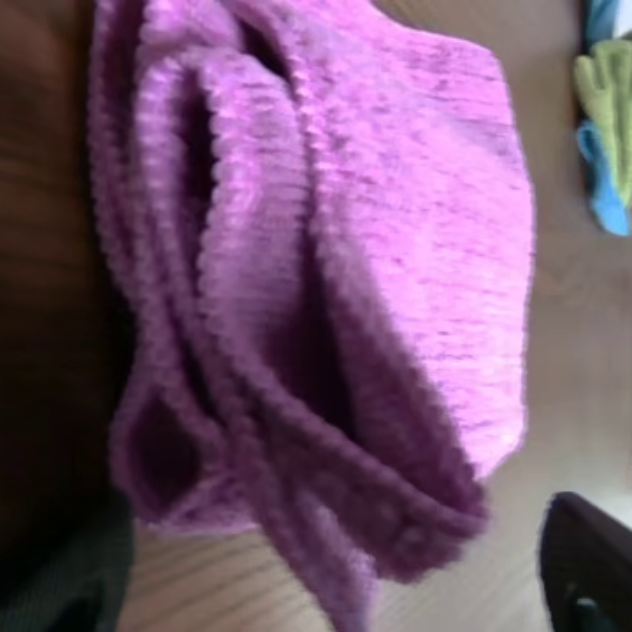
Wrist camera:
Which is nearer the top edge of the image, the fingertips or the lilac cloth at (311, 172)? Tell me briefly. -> The lilac cloth at (311, 172) is nearer the top of the image than the fingertips.
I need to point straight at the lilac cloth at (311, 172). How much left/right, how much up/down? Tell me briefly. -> Adjust 0.1 inches to the left and 2.1 inches up.
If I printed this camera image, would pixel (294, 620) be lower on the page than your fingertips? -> Yes.
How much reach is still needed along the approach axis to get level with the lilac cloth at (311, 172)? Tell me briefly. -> Close to 0.6 inches.
